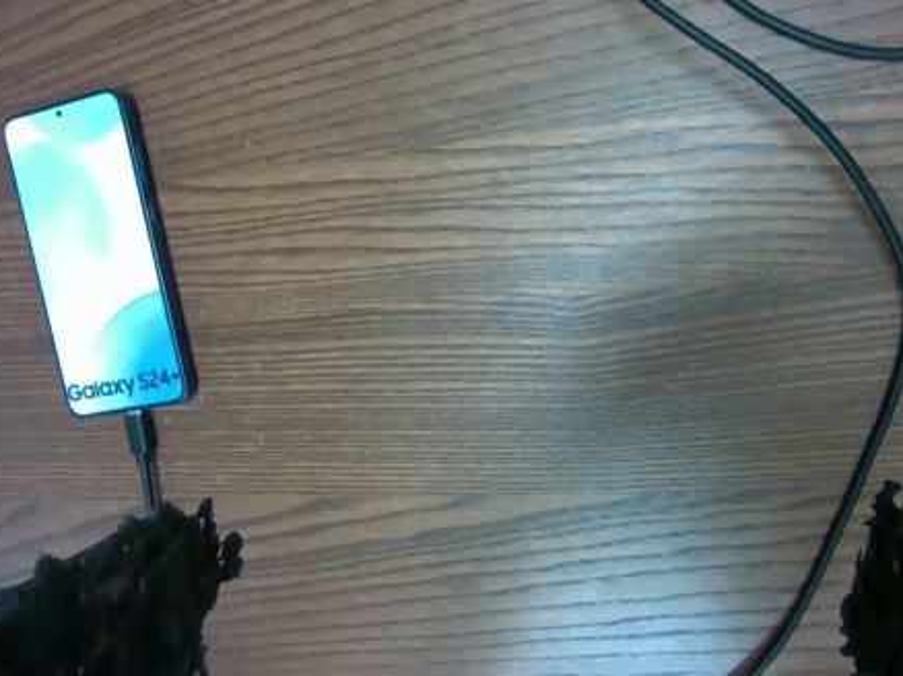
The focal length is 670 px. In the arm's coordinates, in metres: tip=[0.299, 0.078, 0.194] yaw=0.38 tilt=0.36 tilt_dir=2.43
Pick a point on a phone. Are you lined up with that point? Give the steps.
Phone: at (77, 151)
Where the gripper would land: (624, 331)
Offset right in the image ≈ -0.273 m
Offset up in the image ≈ 0.083 m
Image right, in the arm's axes = (cos(yaw), sin(yaw)) = (cos(0.38), sin(0.38)) = (0.929, 0.371)
Image up, in the arm's axes = (-sin(yaw), cos(yaw)) = (-0.371, 0.929)
Move = offset right × image right + offset up × image up = -0.273 × (0.929, 0.371) + 0.083 × (-0.371, 0.929) = (-0.284, -0.024) m
Target = tip + move = (0.299, 0.078) + (-0.284, -0.024) = (0.015, 0.054) m
Distance to move = √((-0.284)² + (-0.024)²) = 0.285 m
Lined up (within 0.02 m)? 0.285 ≥ 0.02, so no
